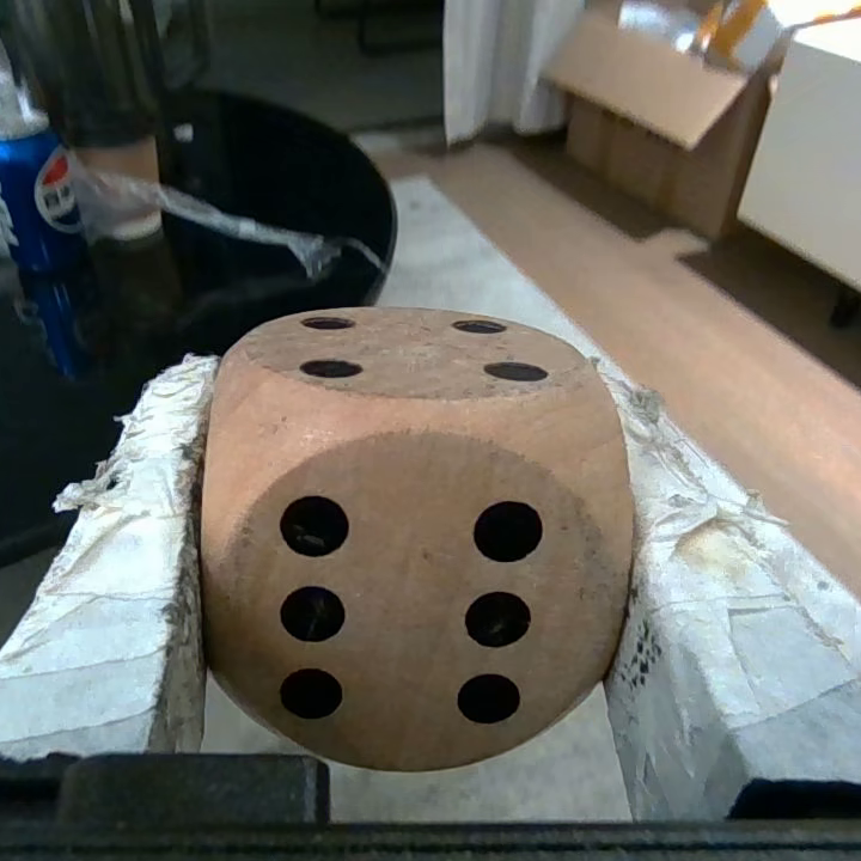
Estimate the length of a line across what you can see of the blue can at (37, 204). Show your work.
Physical span ≈ 12.0 cm
Edges: (12, 118), (57, 269)
Span in pixels = √((57 − 12)² + (269 − 118)²) = 158 px
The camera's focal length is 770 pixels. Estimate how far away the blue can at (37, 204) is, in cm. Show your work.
Distance = focal length × physical span ÷ span in pixels = 770 × 12.0 ÷ 158 = 58.5 cm
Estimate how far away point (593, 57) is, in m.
1.650
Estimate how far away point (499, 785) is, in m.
0.735
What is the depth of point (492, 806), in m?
0.719
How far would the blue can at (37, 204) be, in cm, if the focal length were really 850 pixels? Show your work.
Distance = focal length × physical span ÷ span in pixels = 850 × 12.0 ÷ 158 = 64.6 cm
